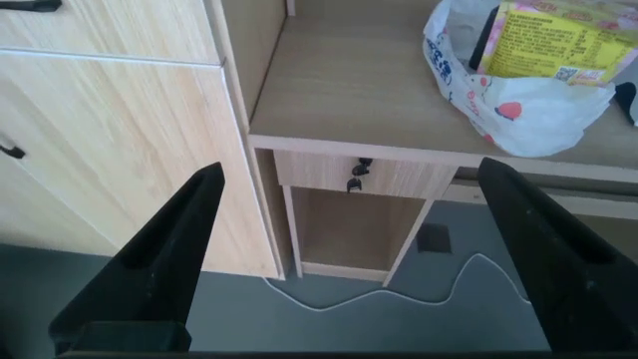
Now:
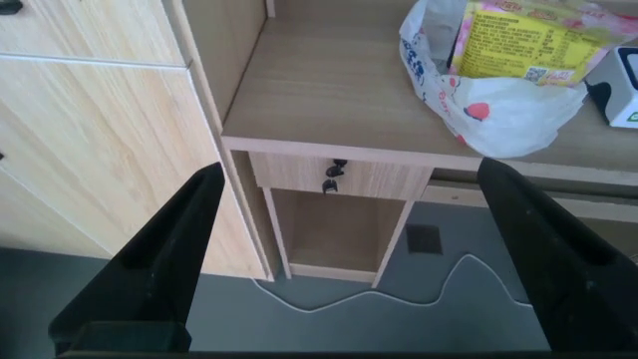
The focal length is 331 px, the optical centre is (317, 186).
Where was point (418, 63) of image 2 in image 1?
[444, 62]
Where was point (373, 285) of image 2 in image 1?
[384, 284]
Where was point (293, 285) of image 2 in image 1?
[304, 284]
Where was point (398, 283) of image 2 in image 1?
[409, 282]
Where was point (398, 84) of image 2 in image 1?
[421, 83]
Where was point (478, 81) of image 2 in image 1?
[511, 80]
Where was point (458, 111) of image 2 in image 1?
[488, 110]
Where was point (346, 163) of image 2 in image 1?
[371, 161]
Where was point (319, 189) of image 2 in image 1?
[343, 188]
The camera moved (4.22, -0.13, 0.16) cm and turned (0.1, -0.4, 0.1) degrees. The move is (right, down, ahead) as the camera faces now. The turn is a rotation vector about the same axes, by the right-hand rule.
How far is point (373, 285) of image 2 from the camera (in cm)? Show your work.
In image 1: (384, 284)
Lens distortion: small
With the camera's turn undone = (384, 284) rotated by (-0.1, 0.4, -0.1) degrees = (387, 285)
Parallax in x = 387 − 373 = 14 px
Pixels from centre = 387 − 317 = 70 px
Depth = (focal length × move right − pixels from centre × move ahead) / parallax = (331 × 4.22 − 70 × 0.16) / 14 = (1396.82 − 11.2) / 14 = 1385.62 / 14 = 99.0 cm
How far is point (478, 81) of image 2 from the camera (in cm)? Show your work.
In image 1: (511, 80)
Lens distortion: small
With the camera's turn undone = (511, 80) rotated by (-0.1, 0.4, -0.1) degrees = (514, 80)
Parallax in x = 514 − 478 = 36 px
Pixels from centre = 514 − 317 = 197 px
Depth = (focal length × move right − pixels from centre × move ahead) / parallax = (331 × 4.22 − 197 × 0.16) / 36 = (1396.82 − 31.52) / 36 = 1365.3 / 36 = 37.9 cm
